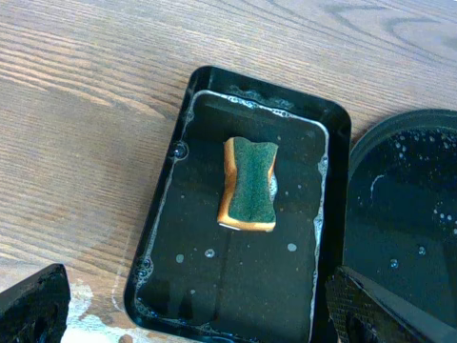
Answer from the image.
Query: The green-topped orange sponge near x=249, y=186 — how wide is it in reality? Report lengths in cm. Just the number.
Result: 4.8
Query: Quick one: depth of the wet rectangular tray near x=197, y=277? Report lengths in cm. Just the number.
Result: 29.5
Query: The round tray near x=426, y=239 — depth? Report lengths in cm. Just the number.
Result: 34.4
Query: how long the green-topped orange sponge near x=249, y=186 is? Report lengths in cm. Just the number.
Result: 9.1
